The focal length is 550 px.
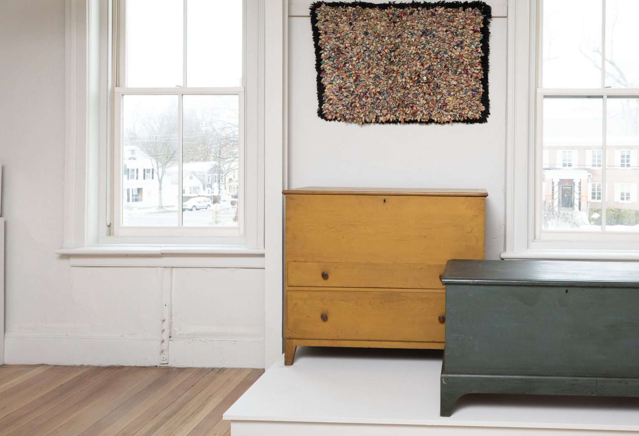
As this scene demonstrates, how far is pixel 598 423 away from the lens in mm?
2230

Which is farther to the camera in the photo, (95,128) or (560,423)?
(95,128)

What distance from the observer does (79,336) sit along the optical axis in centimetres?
385

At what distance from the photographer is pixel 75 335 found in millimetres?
3854

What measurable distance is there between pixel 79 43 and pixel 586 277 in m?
3.34

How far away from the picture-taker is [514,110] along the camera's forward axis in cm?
317

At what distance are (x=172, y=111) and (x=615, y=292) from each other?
291cm

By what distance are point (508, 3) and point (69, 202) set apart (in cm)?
305

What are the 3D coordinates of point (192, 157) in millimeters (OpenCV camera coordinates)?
(-828, -416, 3790)

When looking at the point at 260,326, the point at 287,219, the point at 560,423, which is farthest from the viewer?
the point at 260,326

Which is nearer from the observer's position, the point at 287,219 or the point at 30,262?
the point at 287,219

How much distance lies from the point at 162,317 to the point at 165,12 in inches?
78.9

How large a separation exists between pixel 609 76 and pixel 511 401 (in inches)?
83.0

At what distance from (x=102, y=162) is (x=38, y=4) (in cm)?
110

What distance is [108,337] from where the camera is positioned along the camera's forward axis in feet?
12.5

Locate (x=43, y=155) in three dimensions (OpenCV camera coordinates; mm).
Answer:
(-1766, -425, 3833)

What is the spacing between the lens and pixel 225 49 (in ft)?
12.1

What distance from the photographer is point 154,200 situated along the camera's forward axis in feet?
12.7

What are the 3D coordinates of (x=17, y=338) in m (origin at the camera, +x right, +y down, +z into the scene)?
(-1.90, 0.75, 3.92)

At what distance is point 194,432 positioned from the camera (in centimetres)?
282

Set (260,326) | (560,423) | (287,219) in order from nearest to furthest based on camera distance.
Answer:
(560,423) → (287,219) → (260,326)

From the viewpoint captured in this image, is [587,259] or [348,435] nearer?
[348,435]

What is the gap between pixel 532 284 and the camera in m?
2.26
